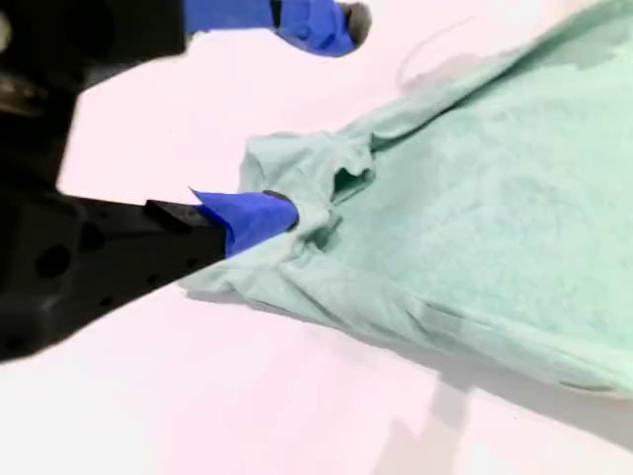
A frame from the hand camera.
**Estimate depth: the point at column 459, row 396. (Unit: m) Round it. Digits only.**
0.14

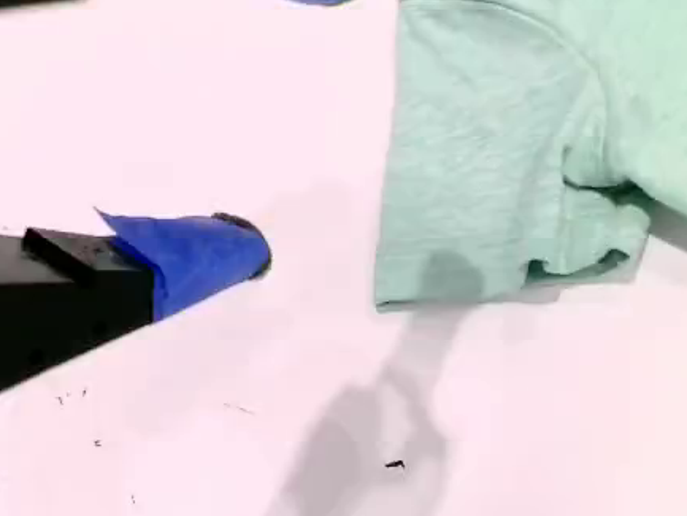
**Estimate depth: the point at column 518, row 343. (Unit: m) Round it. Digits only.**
0.13

